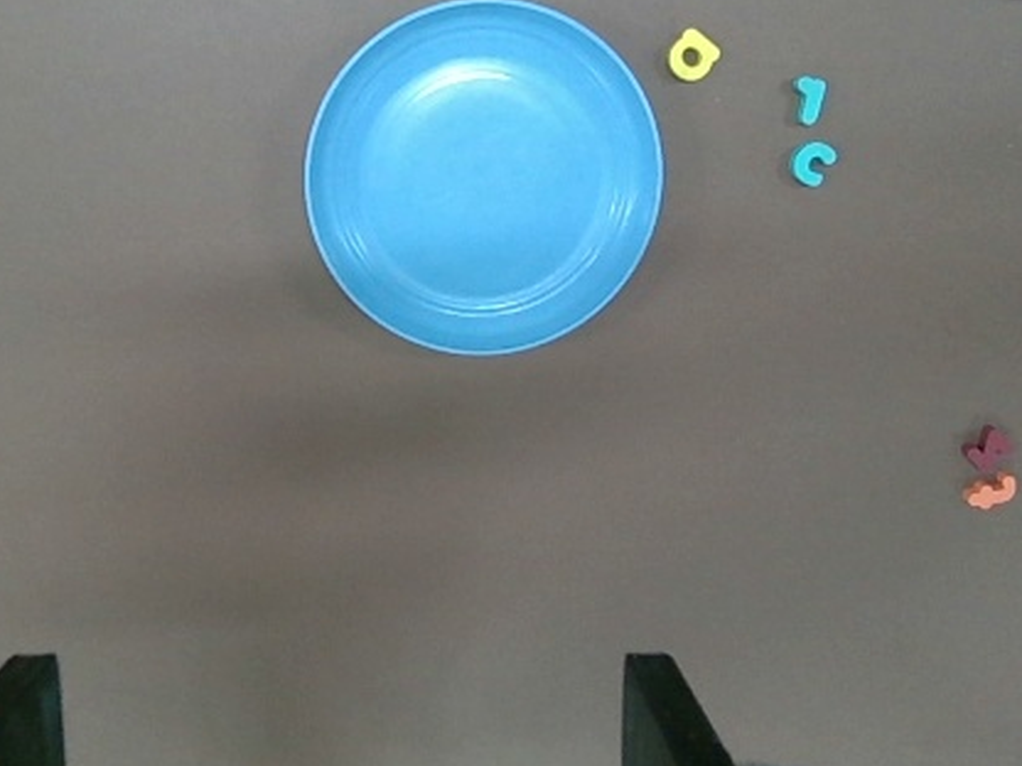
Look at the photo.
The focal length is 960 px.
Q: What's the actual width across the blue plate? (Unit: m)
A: 0.198 m
